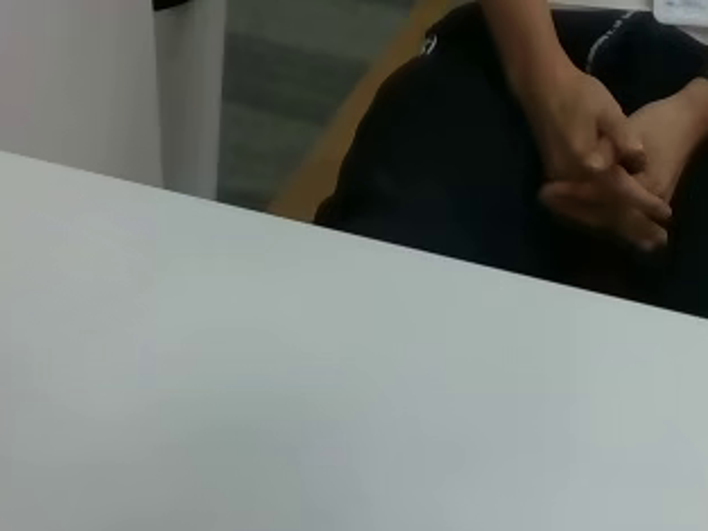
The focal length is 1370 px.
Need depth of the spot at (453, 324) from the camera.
Approximately 56.8 centimeters
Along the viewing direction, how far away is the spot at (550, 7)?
Approximately 102.8 centimeters
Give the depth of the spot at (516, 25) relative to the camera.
Approximately 94.3 centimeters
